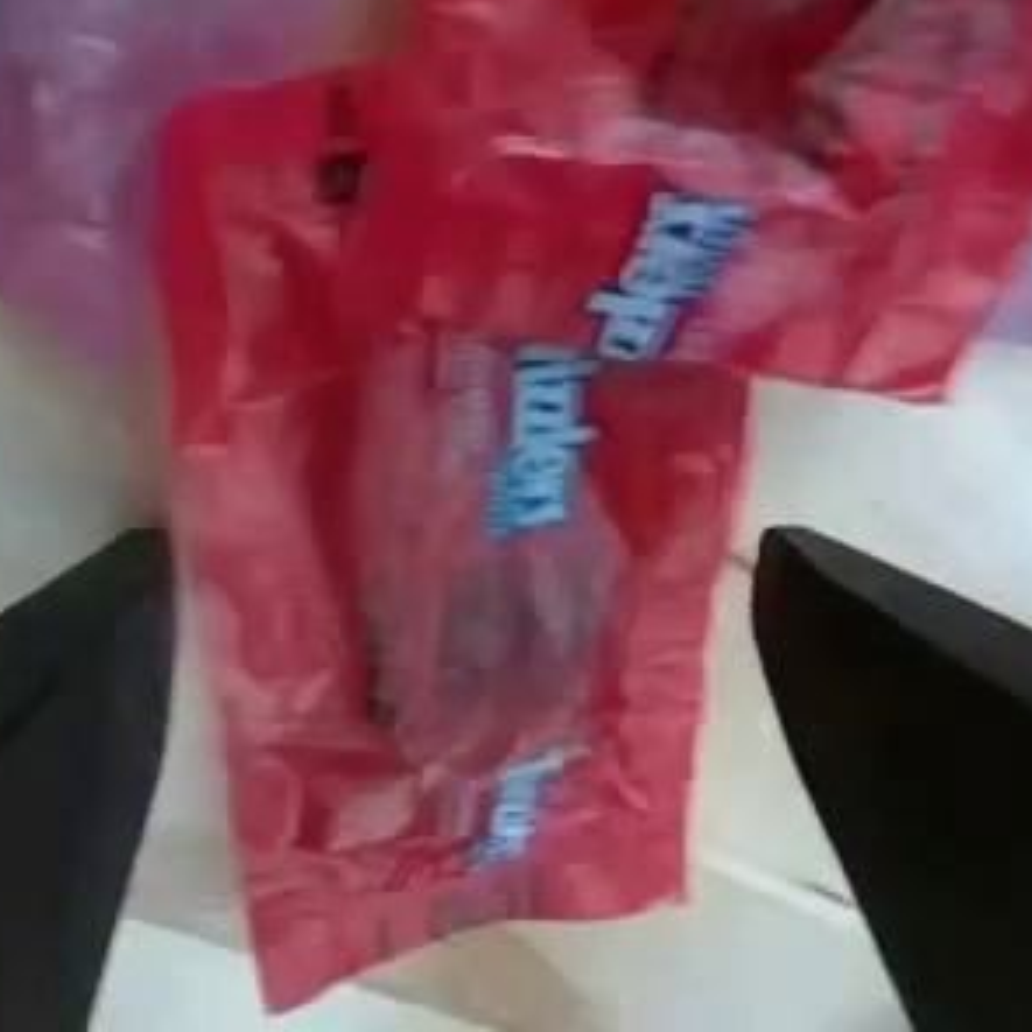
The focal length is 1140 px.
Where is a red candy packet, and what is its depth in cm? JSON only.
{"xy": [460, 495], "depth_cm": 9.6}
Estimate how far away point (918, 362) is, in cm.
9.5
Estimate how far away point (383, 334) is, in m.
0.087
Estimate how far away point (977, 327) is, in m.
0.093
